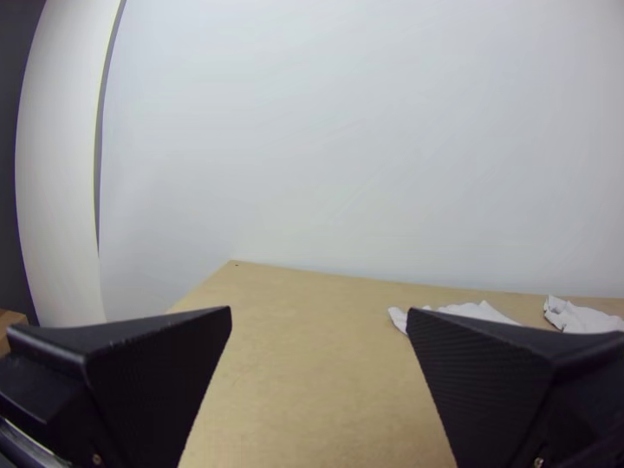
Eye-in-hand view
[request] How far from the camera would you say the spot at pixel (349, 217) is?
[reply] Its depth is about 55.2 cm.
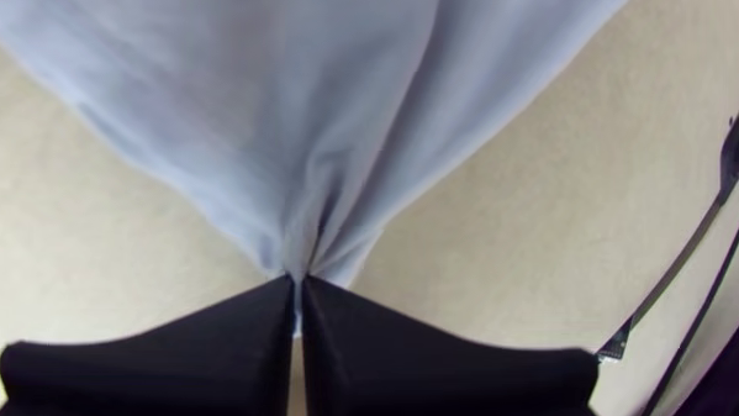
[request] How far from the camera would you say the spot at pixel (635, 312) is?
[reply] Its depth is about 23.6 cm.
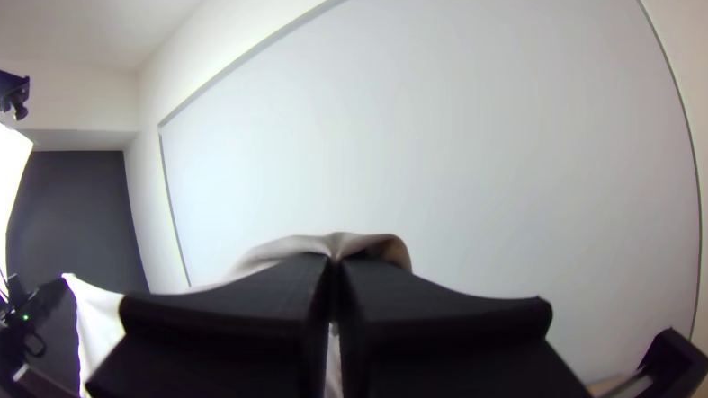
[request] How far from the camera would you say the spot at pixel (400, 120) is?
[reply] Its depth is about 68.6 cm.
